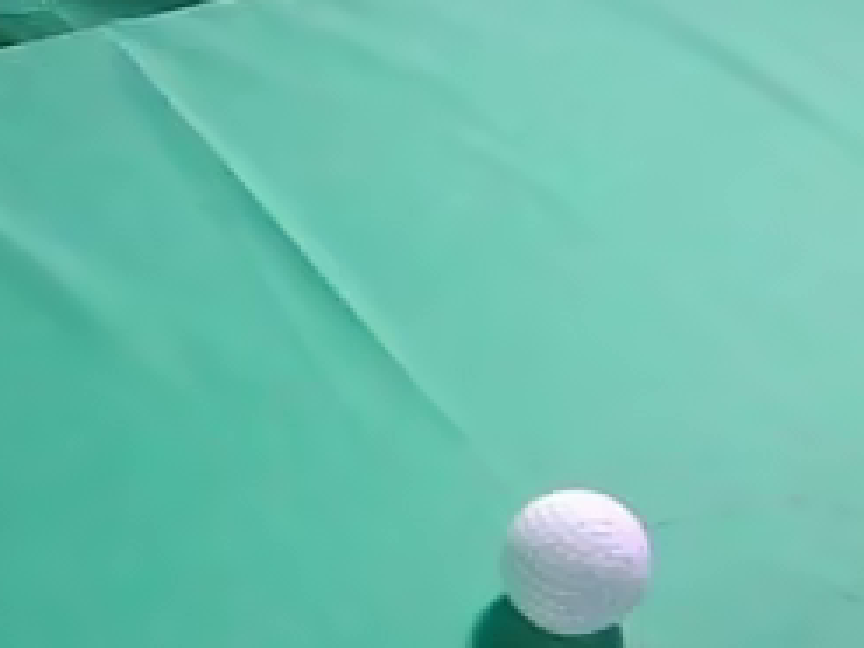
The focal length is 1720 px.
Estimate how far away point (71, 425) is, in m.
0.55
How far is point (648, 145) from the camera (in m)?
0.67
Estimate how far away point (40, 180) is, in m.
0.65
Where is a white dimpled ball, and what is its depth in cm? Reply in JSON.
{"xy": [575, 558], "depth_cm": 45.4}
